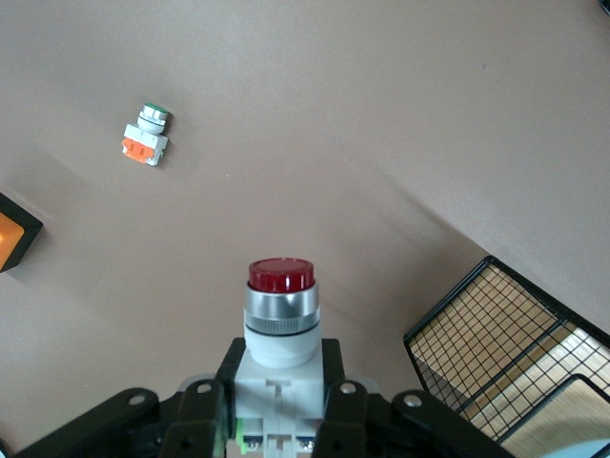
<question>The red button at column 280, row 315 — depth?</question>
<answer>0.128 meters</answer>
<question>Guess how far the spot at pixel column 426, row 26 is from the lens.</question>
<answer>0.393 meters</answer>
<question>So how far is the spot at pixel column 426, row 26 from the red button at column 280, row 315?</question>
<answer>0.389 meters</answer>
<question>I want to know how far the spot at pixel column 330, row 372 is from the camera.</question>
<answer>0.130 meters</answer>
<question>From the camera, how far is the spot at pixel column 185, row 228?</question>
<answer>0.459 meters</answer>
<question>depth from camera for the spot at pixel column 151, row 423</question>
<answer>0.107 meters</answer>
